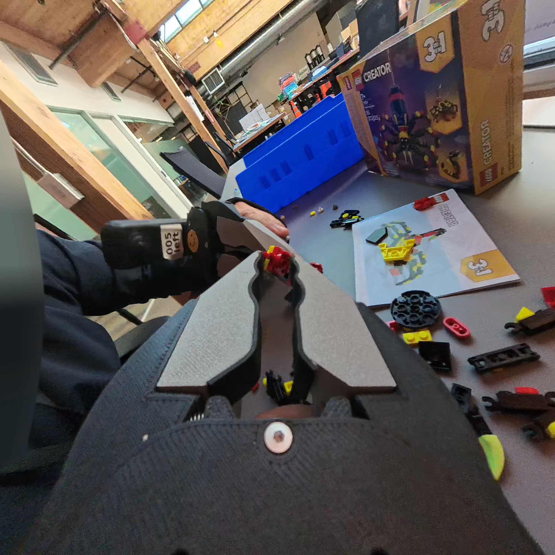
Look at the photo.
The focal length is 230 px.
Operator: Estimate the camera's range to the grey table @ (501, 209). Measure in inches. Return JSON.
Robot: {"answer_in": 7.7}
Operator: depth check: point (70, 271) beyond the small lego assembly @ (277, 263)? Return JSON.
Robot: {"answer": true}
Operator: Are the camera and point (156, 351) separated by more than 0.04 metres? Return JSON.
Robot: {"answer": true}
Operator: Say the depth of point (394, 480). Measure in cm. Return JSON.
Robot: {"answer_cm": 4.4}
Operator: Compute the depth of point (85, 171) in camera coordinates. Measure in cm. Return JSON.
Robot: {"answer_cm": 90.3}
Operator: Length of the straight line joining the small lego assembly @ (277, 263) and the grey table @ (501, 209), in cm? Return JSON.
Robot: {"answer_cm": 20.0}
